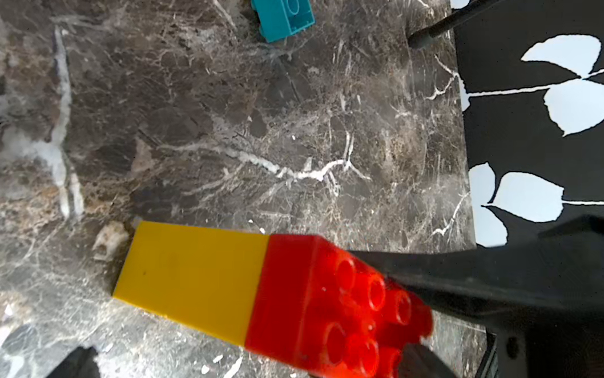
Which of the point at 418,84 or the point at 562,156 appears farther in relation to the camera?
the point at 562,156

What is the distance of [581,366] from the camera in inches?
5.38

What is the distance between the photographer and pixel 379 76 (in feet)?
1.286

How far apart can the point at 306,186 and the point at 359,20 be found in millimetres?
174

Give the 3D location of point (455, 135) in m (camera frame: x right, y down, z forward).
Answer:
(0.227, -0.081, 0.620)

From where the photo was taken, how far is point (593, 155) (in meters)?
0.651

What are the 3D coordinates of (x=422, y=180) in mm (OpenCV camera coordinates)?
(137, -13, 485)

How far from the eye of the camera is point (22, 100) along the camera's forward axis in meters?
0.125

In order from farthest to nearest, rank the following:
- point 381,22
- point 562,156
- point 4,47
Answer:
point 562,156 → point 381,22 → point 4,47

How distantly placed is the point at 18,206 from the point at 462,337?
0.591 metres

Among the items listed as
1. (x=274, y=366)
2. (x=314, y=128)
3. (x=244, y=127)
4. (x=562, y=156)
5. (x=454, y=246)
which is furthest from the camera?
(x=562, y=156)

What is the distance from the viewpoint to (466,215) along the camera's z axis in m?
0.644

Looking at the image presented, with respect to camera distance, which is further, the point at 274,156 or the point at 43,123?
the point at 274,156

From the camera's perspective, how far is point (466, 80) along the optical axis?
71.6 centimetres

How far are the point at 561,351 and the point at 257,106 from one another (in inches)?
6.78

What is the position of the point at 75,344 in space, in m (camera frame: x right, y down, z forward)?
(-0.089, 0.056, 0.144)

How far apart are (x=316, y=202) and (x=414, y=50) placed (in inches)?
11.09

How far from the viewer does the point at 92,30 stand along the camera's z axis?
14.5cm

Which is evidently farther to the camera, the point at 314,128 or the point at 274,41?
the point at 314,128

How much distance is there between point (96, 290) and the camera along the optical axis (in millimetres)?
151

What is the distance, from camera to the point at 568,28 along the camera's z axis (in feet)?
2.068

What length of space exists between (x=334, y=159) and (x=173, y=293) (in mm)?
200

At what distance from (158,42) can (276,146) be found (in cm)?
10.2
